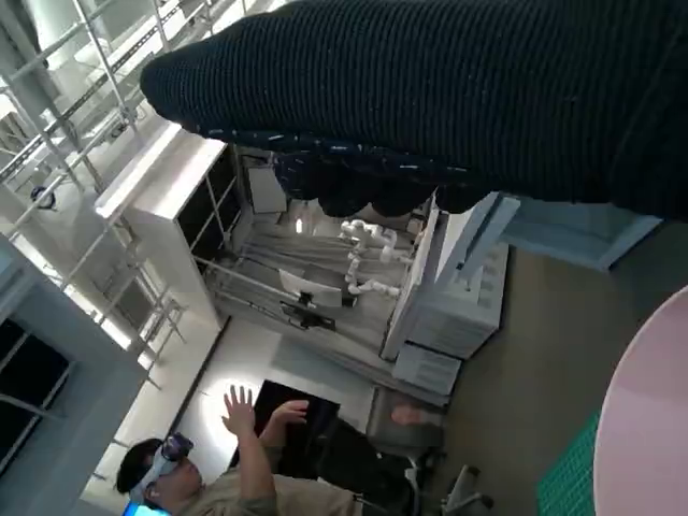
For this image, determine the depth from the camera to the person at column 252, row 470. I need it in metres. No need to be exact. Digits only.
1.14
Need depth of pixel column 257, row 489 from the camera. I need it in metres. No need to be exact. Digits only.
1.13
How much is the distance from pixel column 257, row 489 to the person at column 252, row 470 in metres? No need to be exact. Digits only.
0.05
